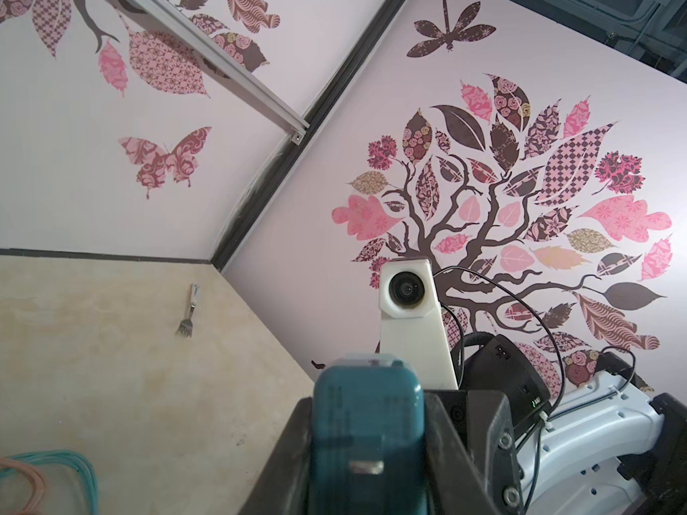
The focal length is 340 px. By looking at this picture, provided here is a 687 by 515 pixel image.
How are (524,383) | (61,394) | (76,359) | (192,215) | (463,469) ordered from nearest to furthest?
1. (463,469)
2. (524,383)
3. (61,394)
4. (76,359)
5. (192,215)

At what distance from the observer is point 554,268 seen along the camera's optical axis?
678mm

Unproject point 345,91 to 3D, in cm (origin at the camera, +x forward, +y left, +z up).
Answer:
(87.7, -0.7, 42.1)

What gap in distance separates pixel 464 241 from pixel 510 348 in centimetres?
50.6

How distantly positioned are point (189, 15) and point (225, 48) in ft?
0.279

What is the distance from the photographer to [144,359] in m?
0.546

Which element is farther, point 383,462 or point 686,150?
point 686,150

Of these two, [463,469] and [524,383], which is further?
[524,383]

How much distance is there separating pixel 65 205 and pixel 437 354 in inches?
27.02

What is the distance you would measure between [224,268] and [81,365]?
1.692ft

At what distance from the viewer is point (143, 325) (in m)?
0.597

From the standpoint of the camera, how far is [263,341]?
2.597ft

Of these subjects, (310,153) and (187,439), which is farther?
(310,153)

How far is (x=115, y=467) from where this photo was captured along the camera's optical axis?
412 mm

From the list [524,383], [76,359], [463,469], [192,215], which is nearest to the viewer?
[463,469]

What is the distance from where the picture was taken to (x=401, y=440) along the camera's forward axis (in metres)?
0.079

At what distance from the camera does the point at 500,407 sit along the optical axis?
17.0 cm

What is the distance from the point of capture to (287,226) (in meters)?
0.925

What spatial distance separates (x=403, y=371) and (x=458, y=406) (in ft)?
0.395

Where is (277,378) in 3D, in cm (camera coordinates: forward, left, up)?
(72.1, 13.1, -22.8)

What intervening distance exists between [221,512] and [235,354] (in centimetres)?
28.0

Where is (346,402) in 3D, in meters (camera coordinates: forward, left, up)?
(0.083, -0.001, -0.032)

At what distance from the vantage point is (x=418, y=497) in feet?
0.259
